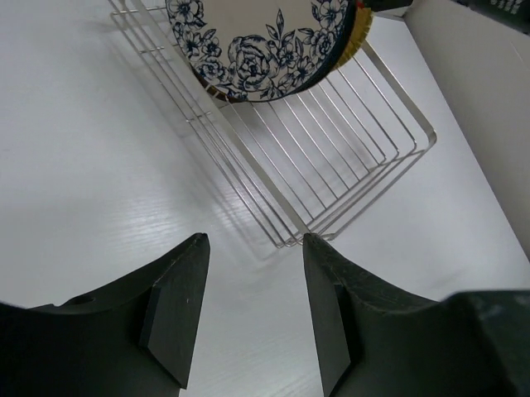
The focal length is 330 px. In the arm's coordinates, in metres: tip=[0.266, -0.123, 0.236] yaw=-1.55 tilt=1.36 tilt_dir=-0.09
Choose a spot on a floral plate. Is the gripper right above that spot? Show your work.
Floral plate: at (258, 50)
Spot straight below the gripper: (166, 305)
Offset right in the image ≈ 0.047 m
Offset up in the image ≈ 0.264 m
Image right, in the arm's axes = (cos(yaw), sin(yaw)) = (cos(-1.55), sin(-1.55)) = (0.021, -1.000)
Image up, in the arm's axes = (-sin(yaw), cos(yaw)) = (1.000, 0.021)
Move = offset right × image right + offset up × image up = 0.047 × (0.021, -1.000) + 0.264 × (1.000, 0.021) = (0.265, -0.041) m
New position = tip + move = (0.266, -0.123) + (0.265, -0.041) = (0.531, -0.164) m
Length of the move = √(0.265² + (-0.041)²) = 0.268 m
Lined up (within 0.02 m)? 0.268 ≥ 0.02, so no
